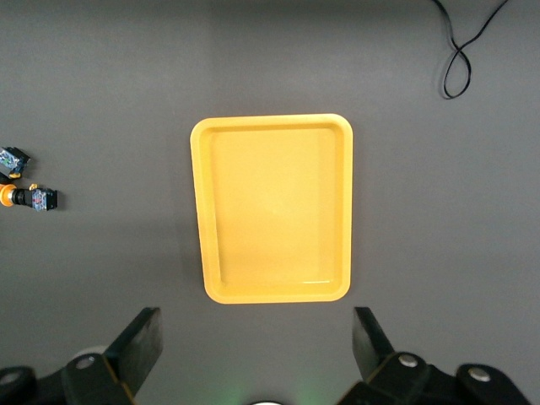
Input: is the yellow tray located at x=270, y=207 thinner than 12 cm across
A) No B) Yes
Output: A
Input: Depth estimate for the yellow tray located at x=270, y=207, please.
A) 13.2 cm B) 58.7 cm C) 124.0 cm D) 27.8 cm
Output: B
